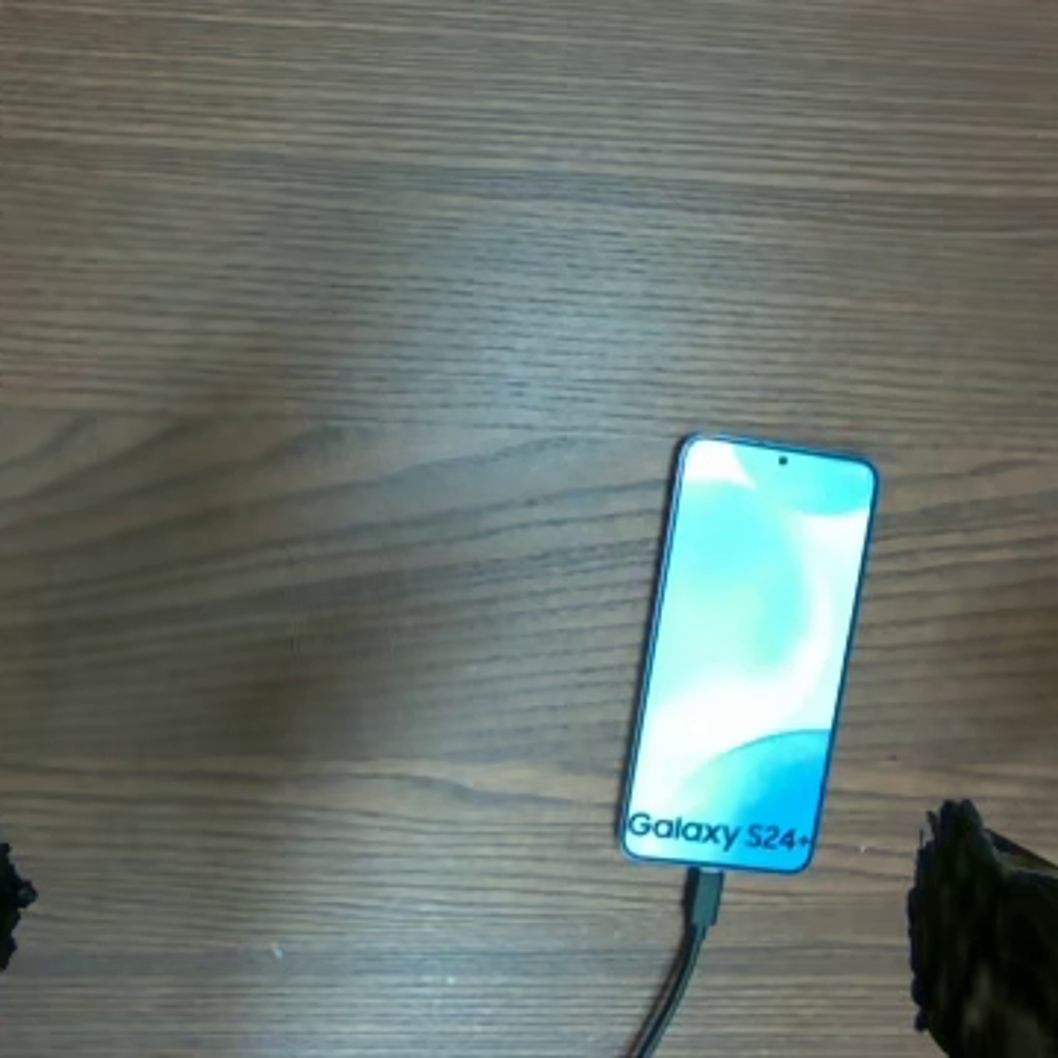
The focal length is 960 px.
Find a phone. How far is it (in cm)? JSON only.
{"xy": [753, 653], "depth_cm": 34.9}
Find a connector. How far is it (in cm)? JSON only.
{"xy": [700, 900], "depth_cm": 35.8}
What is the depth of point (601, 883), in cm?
36.0
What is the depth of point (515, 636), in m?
0.348
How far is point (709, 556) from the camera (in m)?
0.344
